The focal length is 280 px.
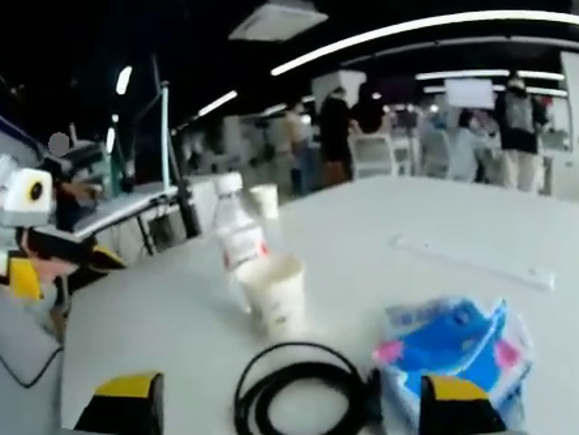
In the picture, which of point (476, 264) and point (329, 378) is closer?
point (329, 378)

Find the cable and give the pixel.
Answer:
(299,400)

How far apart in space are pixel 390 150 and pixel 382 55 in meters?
2.352

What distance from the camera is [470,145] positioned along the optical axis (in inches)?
92.15

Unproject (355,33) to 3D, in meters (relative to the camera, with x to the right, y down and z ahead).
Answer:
(0.945, -2.758, 3.344)

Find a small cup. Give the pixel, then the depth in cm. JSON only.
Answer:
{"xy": [266, 201], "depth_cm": 74.9}

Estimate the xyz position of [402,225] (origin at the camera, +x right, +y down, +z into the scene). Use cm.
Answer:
(23.9, 1.2, 55.4)

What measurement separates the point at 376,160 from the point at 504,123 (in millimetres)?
1371

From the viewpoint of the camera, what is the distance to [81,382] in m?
0.233

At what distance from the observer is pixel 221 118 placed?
4628 millimetres

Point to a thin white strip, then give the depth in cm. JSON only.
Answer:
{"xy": [471, 261], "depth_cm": 36.1}

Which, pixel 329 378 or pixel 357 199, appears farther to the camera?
pixel 357 199

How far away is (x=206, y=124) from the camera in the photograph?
15.188 ft

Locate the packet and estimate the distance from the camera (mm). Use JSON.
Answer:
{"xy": [453, 342], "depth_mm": 194}

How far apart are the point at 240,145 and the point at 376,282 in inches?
185.27

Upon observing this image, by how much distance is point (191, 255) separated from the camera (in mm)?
604

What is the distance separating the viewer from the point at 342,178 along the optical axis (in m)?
3.494

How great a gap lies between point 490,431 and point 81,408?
1.202 feet

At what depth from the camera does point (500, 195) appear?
656 mm

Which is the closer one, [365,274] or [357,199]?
[365,274]

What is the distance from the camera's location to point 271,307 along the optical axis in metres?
0.262
